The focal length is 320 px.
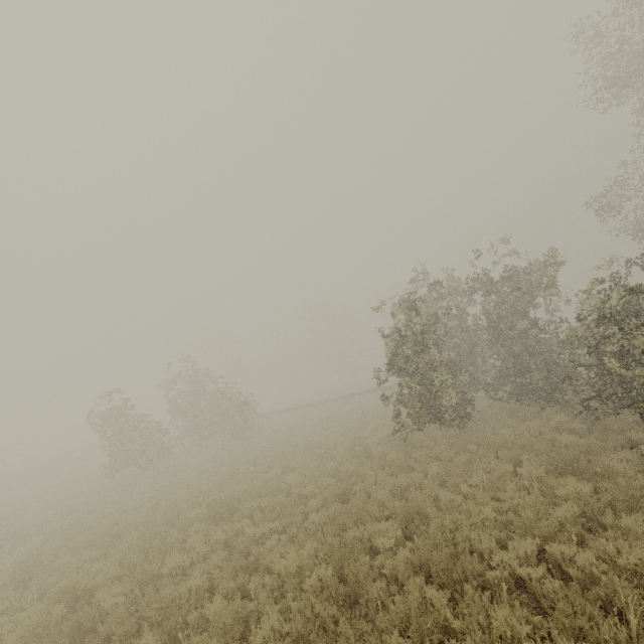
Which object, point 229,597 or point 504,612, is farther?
point 229,597

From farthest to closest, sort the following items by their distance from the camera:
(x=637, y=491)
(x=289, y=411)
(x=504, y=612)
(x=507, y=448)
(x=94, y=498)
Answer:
(x=289, y=411)
(x=94, y=498)
(x=507, y=448)
(x=637, y=491)
(x=504, y=612)

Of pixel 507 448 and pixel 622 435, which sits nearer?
pixel 622 435

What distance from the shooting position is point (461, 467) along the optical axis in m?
9.20

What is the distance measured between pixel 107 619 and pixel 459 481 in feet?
27.3

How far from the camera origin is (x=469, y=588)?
4.95 meters

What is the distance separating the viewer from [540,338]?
13.2m

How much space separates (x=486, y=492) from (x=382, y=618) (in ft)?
13.7

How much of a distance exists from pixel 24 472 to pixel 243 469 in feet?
79.4

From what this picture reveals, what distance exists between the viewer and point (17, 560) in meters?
10.4

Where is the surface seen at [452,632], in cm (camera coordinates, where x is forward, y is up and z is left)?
(455, -439, -184)

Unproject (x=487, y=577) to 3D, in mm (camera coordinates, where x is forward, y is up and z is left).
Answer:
(5223, -4137, -2685)

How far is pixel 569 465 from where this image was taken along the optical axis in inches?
315

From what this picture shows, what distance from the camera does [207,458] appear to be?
781 inches

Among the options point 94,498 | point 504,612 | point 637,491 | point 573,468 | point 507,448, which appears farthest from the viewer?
point 94,498

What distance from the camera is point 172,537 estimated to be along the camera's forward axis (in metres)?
9.57

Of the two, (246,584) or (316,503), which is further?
(316,503)

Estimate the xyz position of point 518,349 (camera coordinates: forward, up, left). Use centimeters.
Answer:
(1291, -111, -788)

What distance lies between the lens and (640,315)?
8.19 metres

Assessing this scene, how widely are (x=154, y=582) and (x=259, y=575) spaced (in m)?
2.16
